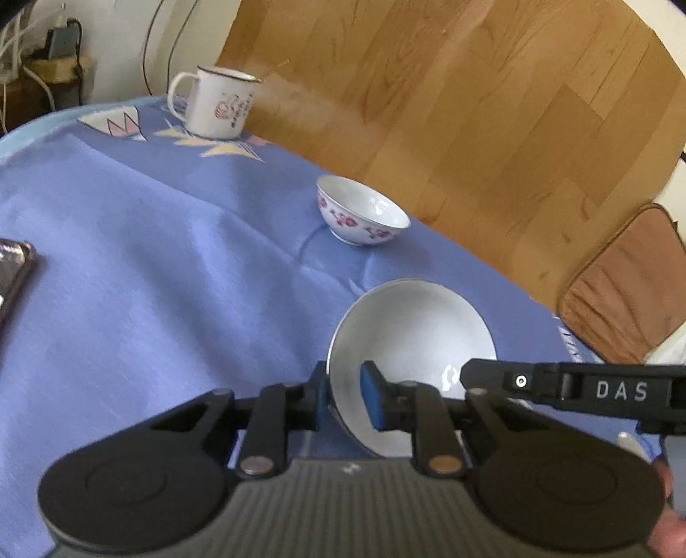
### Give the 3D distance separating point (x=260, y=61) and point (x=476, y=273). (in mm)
~452 millimeters

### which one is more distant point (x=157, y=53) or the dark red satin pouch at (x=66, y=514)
I don't see the dark red satin pouch anywhere in the frame.

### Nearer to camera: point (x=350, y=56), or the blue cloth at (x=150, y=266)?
the blue cloth at (x=150, y=266)

